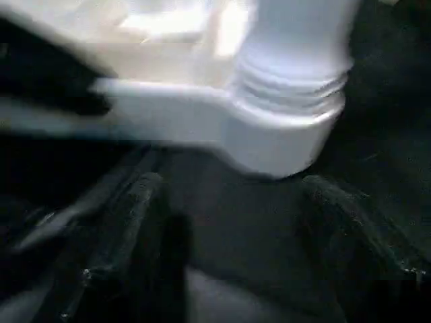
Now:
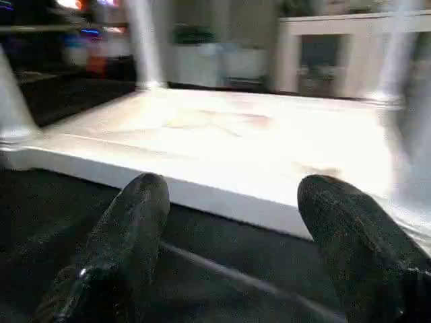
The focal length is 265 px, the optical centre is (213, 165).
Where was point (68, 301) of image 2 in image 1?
on the gripper
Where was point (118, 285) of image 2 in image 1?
on the gripper
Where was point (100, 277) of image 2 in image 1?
on the gripper
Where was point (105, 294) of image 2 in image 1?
on the gripper
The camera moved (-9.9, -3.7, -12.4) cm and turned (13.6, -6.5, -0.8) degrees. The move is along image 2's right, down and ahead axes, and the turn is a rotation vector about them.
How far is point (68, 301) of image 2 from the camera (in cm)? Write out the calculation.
In image 1: it moves with the camera, so can't triangulate
Estimated depth ≈ 5.5 cm
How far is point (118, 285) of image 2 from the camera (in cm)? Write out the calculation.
In image 1: it moves with the camera, so can't triangulate
Estimated depth ≈ 6.2 cm
